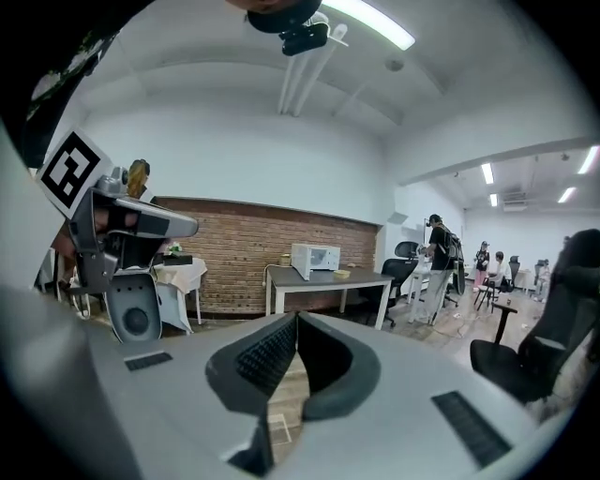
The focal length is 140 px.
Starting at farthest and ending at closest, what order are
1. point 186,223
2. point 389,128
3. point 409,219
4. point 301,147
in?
point 409,219 → point 389,128 → point 301,147 → point 186,223

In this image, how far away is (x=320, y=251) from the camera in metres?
1.514

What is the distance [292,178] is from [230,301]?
64.09 inches

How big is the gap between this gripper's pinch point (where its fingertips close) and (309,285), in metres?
0.908

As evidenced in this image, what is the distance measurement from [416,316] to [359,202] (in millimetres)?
1897

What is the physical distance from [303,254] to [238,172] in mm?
1149

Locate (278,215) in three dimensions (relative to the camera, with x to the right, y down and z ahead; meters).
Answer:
(-0.239, -0.331, 1.683)

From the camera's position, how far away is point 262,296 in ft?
5.326

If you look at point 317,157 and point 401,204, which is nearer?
point 317,157

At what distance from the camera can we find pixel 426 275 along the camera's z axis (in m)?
1.523

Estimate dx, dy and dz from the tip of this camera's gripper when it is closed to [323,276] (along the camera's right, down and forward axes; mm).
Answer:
(226, 240, 1093)

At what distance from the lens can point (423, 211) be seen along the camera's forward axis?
2.478 metres

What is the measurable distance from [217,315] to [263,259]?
0.900m

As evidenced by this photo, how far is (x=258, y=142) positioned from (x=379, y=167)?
1940mm

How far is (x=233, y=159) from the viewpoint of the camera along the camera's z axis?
4.496 ft

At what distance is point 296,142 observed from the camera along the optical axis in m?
1.585

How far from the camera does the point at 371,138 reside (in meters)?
2.004

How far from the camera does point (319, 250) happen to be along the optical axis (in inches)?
60.01

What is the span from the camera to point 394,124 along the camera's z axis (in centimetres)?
168.0

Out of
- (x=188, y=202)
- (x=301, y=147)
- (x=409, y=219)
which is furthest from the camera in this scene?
(x=409, y=219)

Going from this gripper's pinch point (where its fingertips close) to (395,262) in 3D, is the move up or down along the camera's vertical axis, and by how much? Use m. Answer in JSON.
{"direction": "down", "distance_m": 0.157}

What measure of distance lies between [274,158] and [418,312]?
9.734 feet

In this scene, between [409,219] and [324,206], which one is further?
[409,219]

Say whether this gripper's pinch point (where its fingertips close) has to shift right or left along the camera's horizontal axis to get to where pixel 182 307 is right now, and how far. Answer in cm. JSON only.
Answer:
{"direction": "left", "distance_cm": 87.2}

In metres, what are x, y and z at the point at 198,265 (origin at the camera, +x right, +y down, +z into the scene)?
(-1.018, 0.237, 1.254)

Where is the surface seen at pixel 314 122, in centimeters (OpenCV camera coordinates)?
(22.6, -171.3, 165.4)
